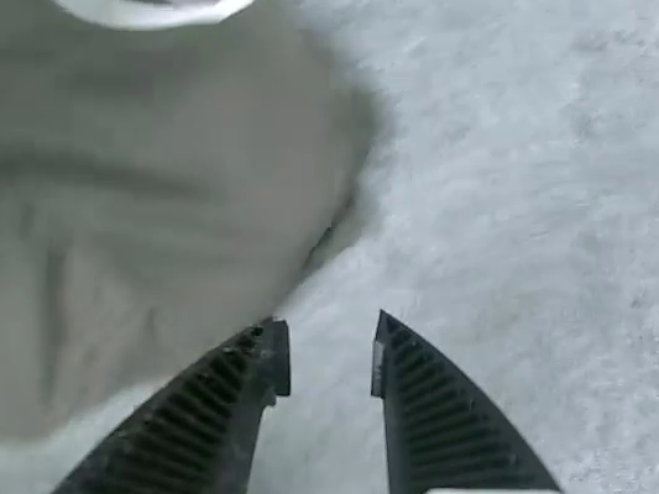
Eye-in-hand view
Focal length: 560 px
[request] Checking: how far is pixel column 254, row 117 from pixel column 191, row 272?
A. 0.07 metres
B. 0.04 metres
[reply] A
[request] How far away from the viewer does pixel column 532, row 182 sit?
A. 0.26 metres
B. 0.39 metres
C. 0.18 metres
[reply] A
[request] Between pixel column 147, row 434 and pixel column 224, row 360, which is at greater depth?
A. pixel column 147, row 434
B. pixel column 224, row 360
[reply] B
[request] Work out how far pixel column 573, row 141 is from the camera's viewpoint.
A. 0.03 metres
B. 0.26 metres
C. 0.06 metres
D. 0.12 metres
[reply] B
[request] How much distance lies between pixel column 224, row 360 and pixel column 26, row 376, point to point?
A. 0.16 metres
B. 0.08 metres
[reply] A
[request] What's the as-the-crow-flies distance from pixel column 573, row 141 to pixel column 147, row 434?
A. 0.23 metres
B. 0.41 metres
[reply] A
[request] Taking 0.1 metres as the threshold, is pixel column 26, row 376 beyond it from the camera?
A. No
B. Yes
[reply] B
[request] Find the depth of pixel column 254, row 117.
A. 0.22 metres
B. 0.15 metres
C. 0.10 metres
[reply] A
